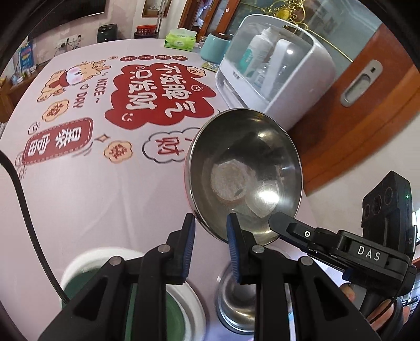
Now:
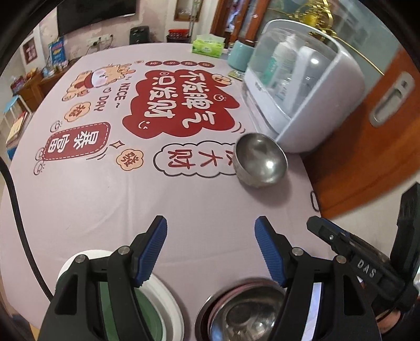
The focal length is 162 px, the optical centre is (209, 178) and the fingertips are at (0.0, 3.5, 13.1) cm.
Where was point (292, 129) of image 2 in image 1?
[271, 112]
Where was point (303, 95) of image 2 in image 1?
[281, 82]
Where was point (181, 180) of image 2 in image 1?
[173, 166]
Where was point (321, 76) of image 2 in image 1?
[297, 65]
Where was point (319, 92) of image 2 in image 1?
[295, 78]
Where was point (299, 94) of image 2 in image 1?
[276, 81]
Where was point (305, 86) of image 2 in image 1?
[281, 74]
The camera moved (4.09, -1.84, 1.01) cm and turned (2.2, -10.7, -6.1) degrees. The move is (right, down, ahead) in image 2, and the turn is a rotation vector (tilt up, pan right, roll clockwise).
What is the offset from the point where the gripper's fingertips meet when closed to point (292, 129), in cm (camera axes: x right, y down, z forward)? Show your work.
In image 1: (271, 112)
Lens distortion: too large to triangulate
Depth by eye ≈ 26.7 cm
Right of the camera ≈ 15.7 cm
Down from the camera ≈ -9.2 cm
From the fingertips = (right, down, depth) - fingertips = (15.7, -9.2, 26.7) - (0.0, 3.5, 13.1) = (15.7, -12.7, 13.6) cm
Between the fingers? no
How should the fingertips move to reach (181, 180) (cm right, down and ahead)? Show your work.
In image 1: (173, 166)
Lens distortion: small
With the camera's turn undone = (173, 166) rotated by (-2.2, 10.7, 6.1) degrees = (205, 170)
Shift in x = 205 - 181 = 24 px
Pixels from centre = 205 - 209 = -4 px
Depth = (focal length · move right - pixels from centre · move ahead) / shift = (162 · 4.09 - (-4) · 1.01) / 24 = (662.58 - (-4.04)) / 24 = 666.62 / 24 = 27.8 cm
Right of the camera = (x - centre x) · depth / focal length = (181 - 209) · 27.8 / 162 = -4.8 cm
Down from the camera = (y - centre y) · depth / focal length = (180 - 178) · 27.8 / 162 = 0.3 cm
From the fingertips = (right, down, depth) - fingertips = (-4.8, 0.3, 27.8) - (0.0, 3.5, 13.1) = (-4.8, -3.2, 14.7) cm
Between the fingers? no
